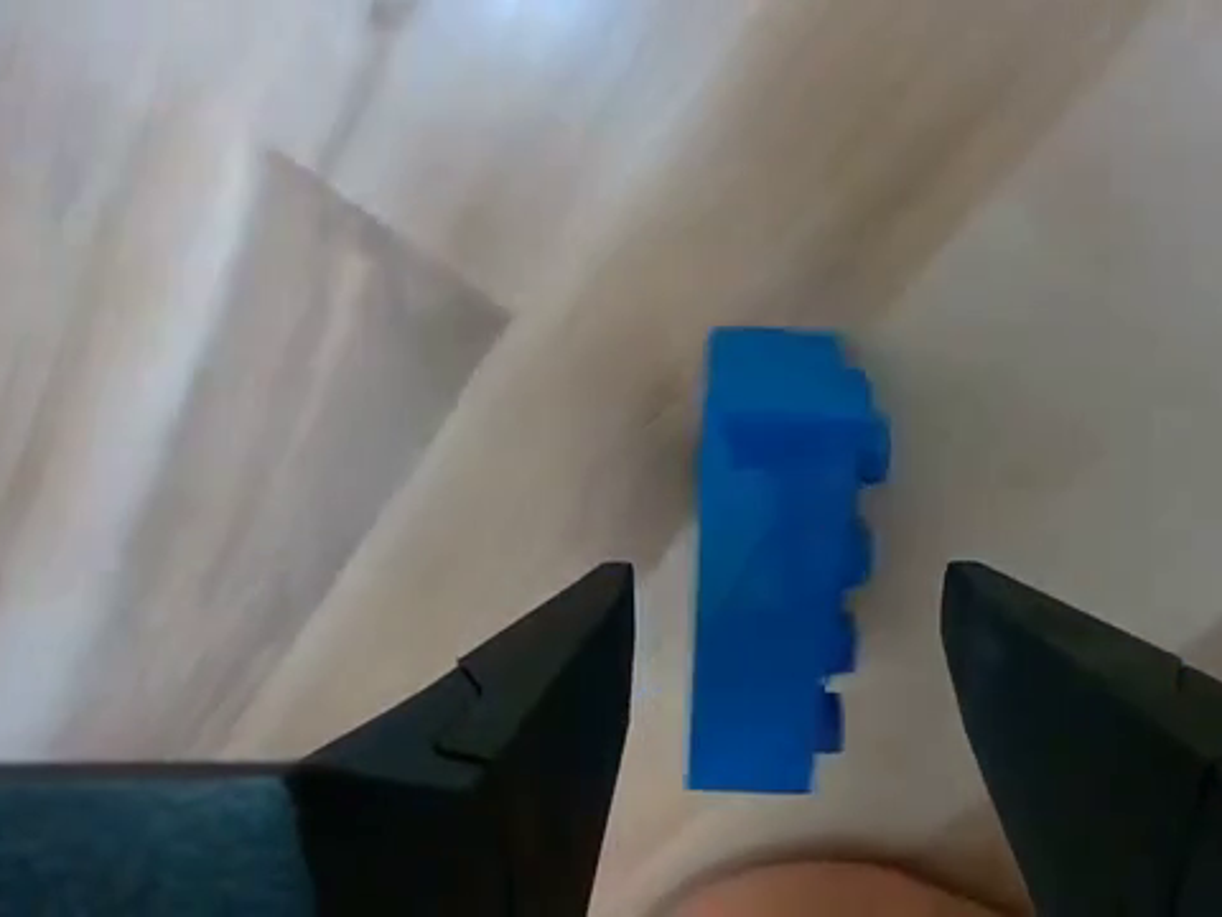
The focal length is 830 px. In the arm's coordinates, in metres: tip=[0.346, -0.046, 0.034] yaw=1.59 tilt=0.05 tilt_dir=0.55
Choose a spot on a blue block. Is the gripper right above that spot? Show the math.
Blue block: pixel (777, 561)
Where the gripper would land: (786, 609)
Gap right in the picture ≈ -0.002 m
Gap up in the picture ≈ 0.008 m
Picture right, in the arm's axes = (cos(yaw), sin(yaw)) = (cos(1.59), sin(1.59)) = (-0.019, 1.000)
Picture up, in the arm's axes = (-sin(yaw), cos(yaw)) = (-1.000, -0.019)
Move = gap right × picture right + gap up × picture up = -0.002 × (-0.019, 1.000) + 0.008 × (-1.000, -0.019) = (-0.008, -0.002) m
Goal = tip + move = (0.346, -0.046) + (-0.008, -0.002) = (0.338, -0.048) m
Distance to move = √((-0.008)² + (-0.002)²) = 0.008 m
Lined up (within 0.02 m)? 0.008 < 0.02, so yes
